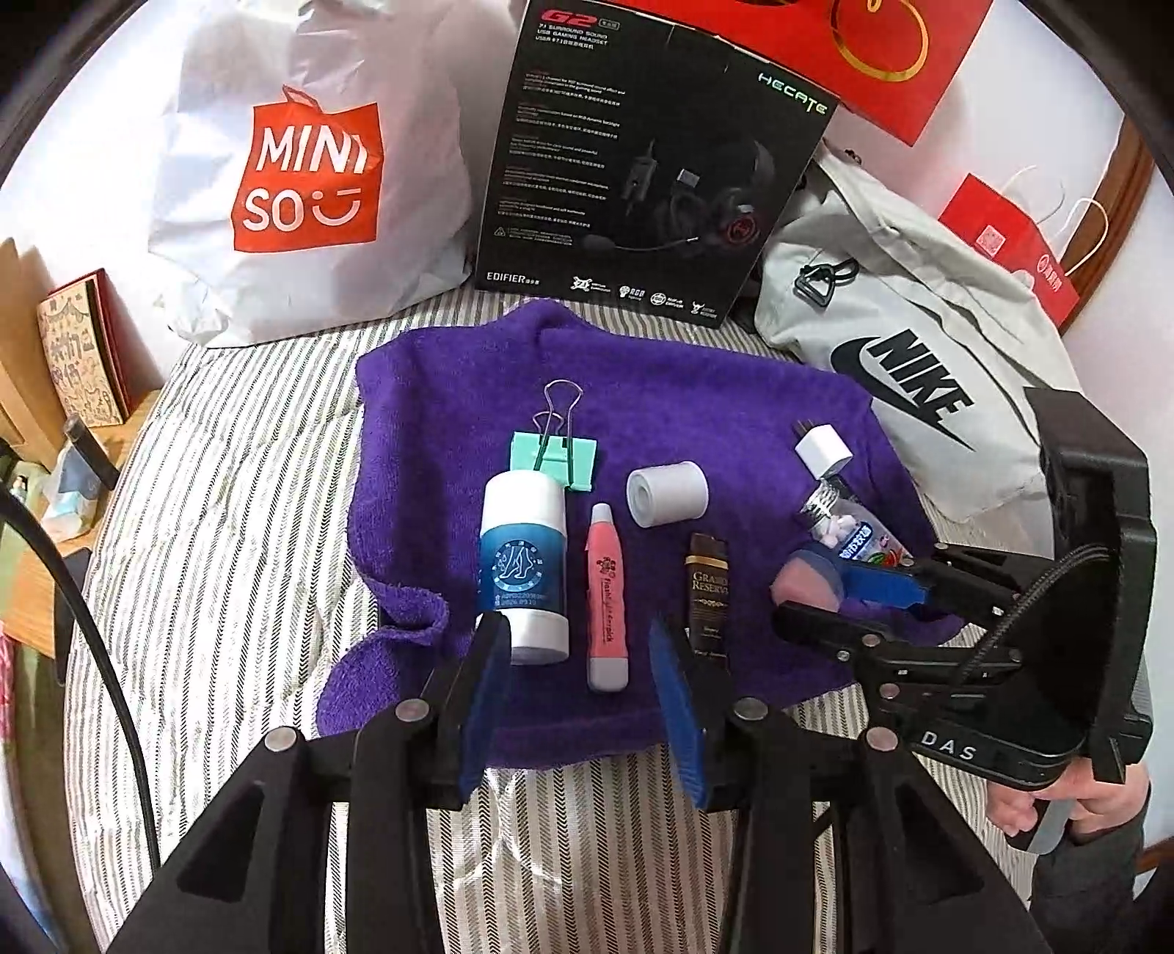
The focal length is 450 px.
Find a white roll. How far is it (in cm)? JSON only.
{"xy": [674, 492], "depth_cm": 20.9}
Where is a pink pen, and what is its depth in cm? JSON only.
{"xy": [605, 561], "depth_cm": 19.8}
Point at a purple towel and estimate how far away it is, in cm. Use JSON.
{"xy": [446, 395], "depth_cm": 22.3}
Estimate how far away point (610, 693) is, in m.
0.18
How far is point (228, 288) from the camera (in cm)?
18.3
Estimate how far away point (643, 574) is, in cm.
21.2
